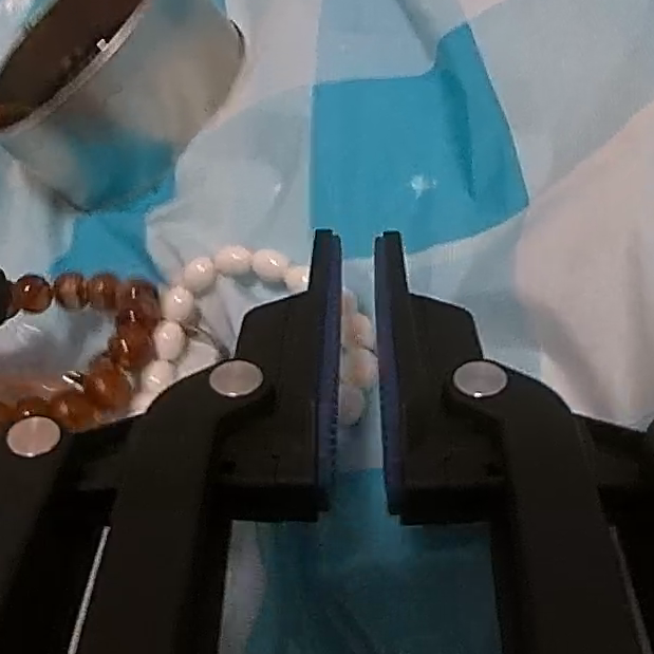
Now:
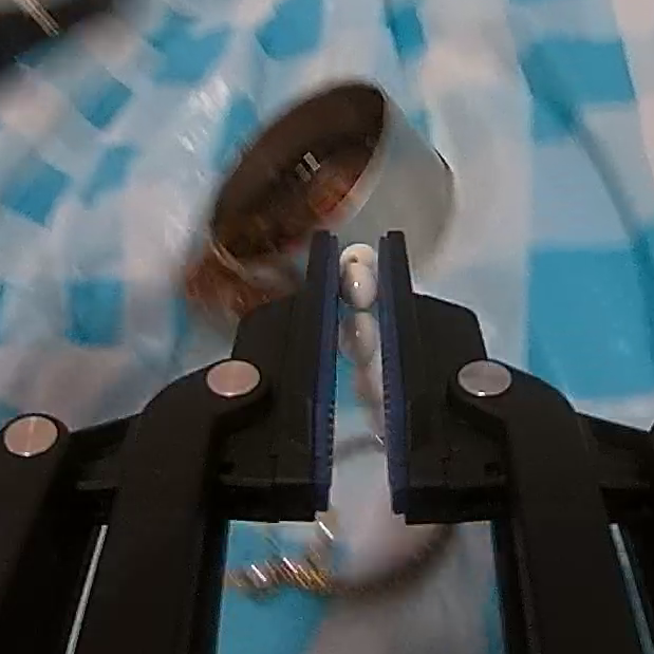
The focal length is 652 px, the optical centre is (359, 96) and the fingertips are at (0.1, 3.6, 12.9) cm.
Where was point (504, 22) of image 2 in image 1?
out of view
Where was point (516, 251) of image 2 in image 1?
[302, 92]
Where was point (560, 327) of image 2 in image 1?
[349, 160]
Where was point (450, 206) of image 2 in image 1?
[239, 67]
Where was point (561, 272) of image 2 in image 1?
[349, 101]
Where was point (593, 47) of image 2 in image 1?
out of view
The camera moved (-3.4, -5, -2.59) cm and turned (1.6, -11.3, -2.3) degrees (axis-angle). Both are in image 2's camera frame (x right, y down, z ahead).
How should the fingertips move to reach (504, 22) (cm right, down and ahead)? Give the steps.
Same point in image 1: out of view, so can't triangulate
Depth ≈ 31.7 cm
Right of the camera ≈ 7.2 cm
Down from the camera ≈ -3.7 cm
Offset = (right, down, depth) - fingertips = (7.2, -3.7, 31.7) - (0.1, 3.6, 12.9) = (7.1, -7.3, 18.8) cm
Between the fingers? no
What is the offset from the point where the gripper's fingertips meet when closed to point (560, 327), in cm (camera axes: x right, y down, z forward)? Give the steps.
Same point in image 1: (349, 160)
Lens distortion: too large to triangulate
Depth ≈ 19.0 cm
Right of the camera ≈ 6.4 cm
Down from the camera ≈ 7.3 cm
Offset = (right, down, depth) - fingertips = (6.4, 7.3, 19.0) - (0.1, 3.6, 12.9) = (6.3, 3.7, 6.1) cm
Between the fingers? no
